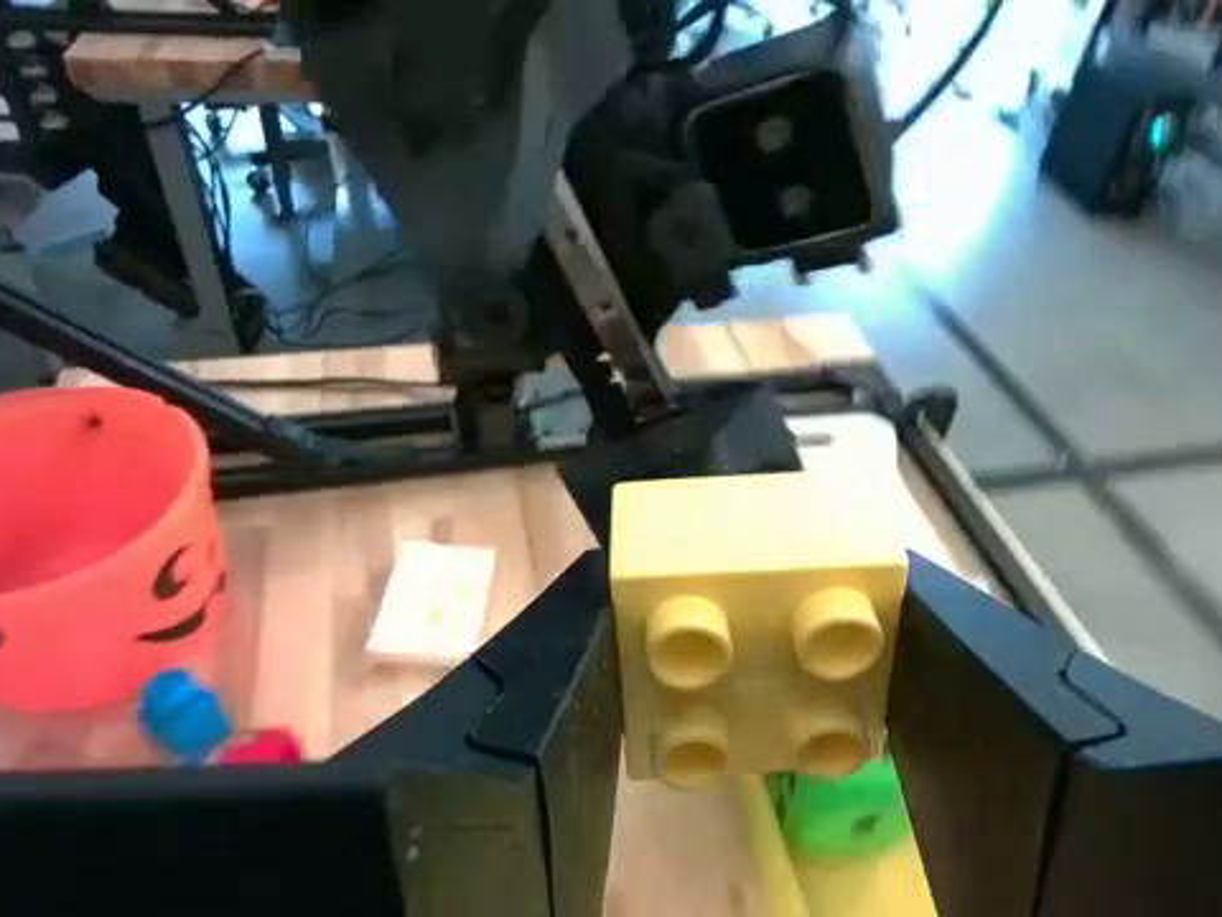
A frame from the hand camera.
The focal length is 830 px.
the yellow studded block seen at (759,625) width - 3.1 centimeters
